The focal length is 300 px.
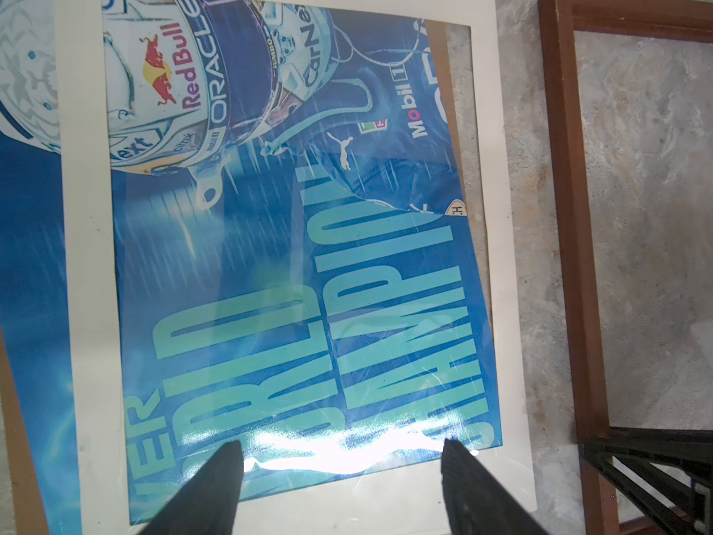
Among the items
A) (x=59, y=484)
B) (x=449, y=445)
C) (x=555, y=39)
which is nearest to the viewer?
(x=449, y=445)

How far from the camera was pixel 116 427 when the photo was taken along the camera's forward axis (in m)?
0.166

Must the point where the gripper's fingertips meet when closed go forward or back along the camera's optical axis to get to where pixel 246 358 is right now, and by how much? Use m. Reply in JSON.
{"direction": "forward", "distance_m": 0.096}

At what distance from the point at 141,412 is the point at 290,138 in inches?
7.35

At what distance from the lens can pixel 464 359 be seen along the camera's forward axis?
22.6 centimetres

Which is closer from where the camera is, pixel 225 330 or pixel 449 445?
pixel 449 445

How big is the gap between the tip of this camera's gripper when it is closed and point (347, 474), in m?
0.131

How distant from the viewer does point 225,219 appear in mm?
190

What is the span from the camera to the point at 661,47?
300 millimetres

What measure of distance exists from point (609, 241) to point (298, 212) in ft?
0.878

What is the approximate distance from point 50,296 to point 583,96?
0.415 meters

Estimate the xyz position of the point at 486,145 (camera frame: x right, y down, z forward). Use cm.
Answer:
(10.2, -8.9, 24.4)

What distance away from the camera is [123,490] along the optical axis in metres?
0.164

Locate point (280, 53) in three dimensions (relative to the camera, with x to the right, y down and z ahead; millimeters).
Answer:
(-52, -135, 207)

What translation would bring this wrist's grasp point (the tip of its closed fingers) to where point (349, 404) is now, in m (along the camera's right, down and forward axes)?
(0.000, 0.033, 0.110)

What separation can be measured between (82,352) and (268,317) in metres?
0.107

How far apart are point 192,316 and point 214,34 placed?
0.171 m

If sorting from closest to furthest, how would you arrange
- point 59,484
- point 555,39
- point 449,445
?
point 449,445 → point 59,484 → point 555,39

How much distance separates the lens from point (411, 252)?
22.1 cm

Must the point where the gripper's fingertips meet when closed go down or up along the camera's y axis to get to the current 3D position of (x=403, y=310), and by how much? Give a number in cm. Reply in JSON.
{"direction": "up", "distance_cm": 2.5}

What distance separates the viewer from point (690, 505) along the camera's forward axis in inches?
7.25

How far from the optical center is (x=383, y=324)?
0.211 m

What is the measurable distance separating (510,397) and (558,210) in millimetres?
148

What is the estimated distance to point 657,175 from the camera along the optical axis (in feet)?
0.950

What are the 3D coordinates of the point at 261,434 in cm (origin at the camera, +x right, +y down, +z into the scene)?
(-6.2, 10.2, 18.6)

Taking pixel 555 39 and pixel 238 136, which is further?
pixel 555 39

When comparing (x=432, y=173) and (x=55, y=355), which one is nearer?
(x=55, y=355)
